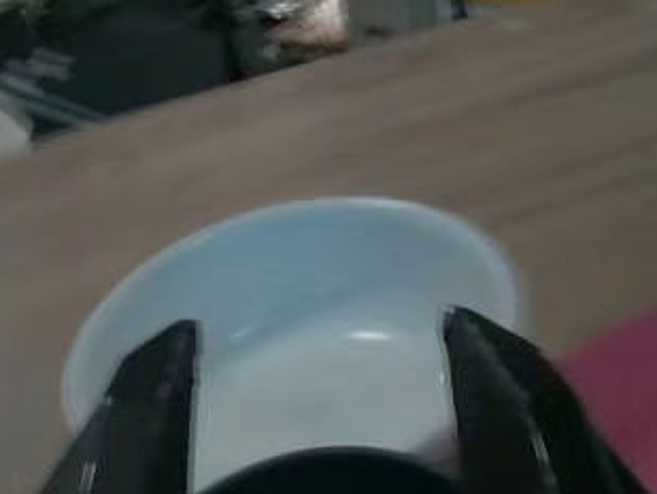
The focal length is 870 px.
[request] What is the distance between the camera and the white bowl seen at (x=288, y=286) (millimeters)? Tell me briefly.
[reply] Somewhere near 336 mm.
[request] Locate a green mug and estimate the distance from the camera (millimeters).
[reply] There isn't a green mug in this view.
